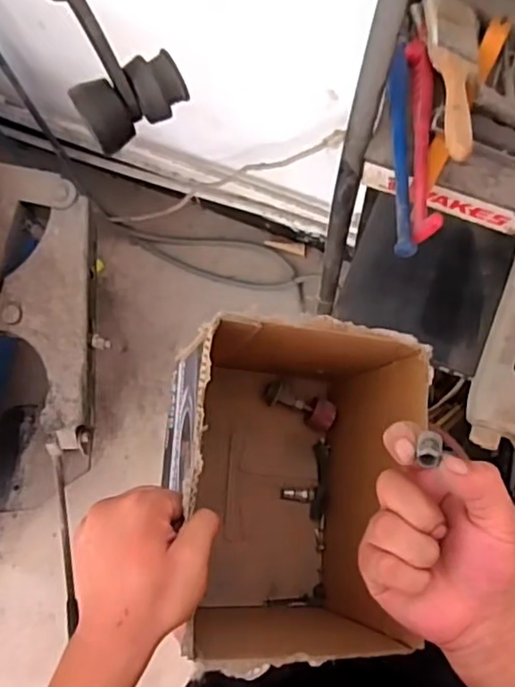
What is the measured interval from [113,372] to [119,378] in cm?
1.8

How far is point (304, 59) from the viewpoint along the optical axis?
3.773 feet

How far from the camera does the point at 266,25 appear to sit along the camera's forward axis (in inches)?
44.77

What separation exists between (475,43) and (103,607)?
22.54 inches

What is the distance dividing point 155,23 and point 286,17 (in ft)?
0.791

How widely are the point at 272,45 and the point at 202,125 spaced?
8.58 inches

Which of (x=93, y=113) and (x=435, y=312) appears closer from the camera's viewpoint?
(x=93, y=113)

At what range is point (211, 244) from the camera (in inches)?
58.73

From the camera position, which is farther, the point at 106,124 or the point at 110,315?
the point at 110,315

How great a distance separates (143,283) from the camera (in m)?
1.490

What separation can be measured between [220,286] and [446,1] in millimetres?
944

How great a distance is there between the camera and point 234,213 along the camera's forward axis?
149.6 centimetres

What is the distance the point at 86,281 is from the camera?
1165mm

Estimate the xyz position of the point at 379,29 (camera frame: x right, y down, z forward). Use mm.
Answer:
(101, -251, 521)

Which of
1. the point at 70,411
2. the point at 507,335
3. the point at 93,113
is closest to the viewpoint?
the point at 93,113

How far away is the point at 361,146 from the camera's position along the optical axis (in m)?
0.594

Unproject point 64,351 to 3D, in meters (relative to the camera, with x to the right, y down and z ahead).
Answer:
(-0.340, 0.019, 1.126)

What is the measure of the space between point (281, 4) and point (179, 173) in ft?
1.353

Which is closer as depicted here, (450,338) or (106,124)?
(106,124)

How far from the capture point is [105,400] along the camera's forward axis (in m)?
1.408

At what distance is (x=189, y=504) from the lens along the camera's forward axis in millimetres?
423

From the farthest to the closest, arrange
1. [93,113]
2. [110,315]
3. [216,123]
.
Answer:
[110,315]
[216,123]
[93,113]

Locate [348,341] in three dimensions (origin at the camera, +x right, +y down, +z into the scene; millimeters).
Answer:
(75, 0, 500)
